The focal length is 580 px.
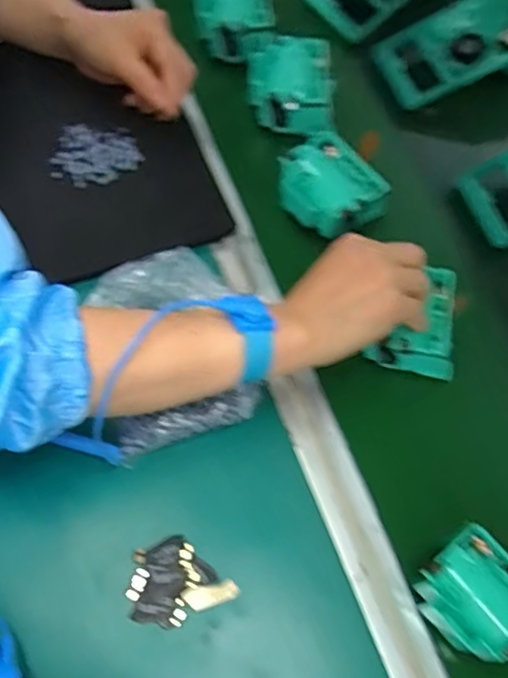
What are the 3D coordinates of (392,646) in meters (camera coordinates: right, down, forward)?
(0.094, 0.210, 0.371)

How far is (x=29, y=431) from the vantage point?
30.8 cm

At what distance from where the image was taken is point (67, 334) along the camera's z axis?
0.310m

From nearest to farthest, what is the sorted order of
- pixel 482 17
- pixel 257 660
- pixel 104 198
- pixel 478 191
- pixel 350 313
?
pixel 257 660 → pixel 350 313 → pixel 104 198 → pixel 478 191 → pixel 482 17

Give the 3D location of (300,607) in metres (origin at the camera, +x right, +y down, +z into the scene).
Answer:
(0.031, 0.184, 0.370)

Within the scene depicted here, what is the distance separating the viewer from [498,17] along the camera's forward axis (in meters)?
0.719

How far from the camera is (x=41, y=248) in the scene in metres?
0.495

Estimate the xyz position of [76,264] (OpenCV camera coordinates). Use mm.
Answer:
(-149, -55, 488)

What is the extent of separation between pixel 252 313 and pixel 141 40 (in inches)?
12.05

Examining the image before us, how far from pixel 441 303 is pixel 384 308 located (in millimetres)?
104

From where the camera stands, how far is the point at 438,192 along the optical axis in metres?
0.617

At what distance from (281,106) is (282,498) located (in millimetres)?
360

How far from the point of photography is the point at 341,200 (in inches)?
20.87

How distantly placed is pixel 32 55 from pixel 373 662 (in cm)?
59.3

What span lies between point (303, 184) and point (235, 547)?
0.309 meters

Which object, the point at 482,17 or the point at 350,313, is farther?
the point at 482,17

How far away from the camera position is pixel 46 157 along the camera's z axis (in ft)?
1.768

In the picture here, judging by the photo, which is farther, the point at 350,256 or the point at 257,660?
the point at 350,256

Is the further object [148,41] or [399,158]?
[399,158]

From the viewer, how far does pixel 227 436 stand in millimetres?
432

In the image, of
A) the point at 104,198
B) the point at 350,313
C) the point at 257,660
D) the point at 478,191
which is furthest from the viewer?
the point at 478,191

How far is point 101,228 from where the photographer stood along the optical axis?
1.652 feet

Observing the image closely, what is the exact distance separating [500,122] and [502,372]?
25.1 cm
